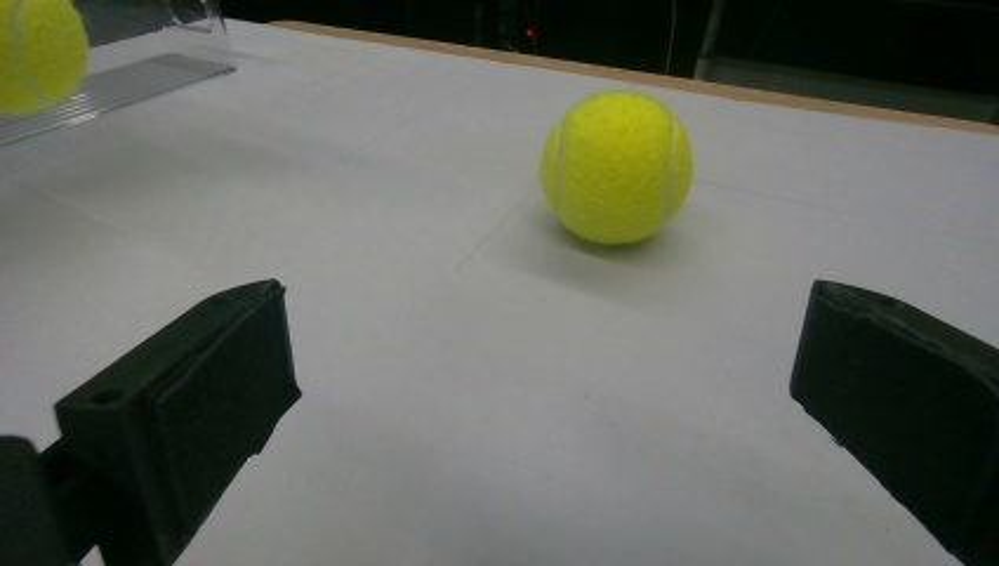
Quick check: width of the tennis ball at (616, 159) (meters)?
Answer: 0.060 meters
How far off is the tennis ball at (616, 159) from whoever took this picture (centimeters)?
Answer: 19.6 centimeters
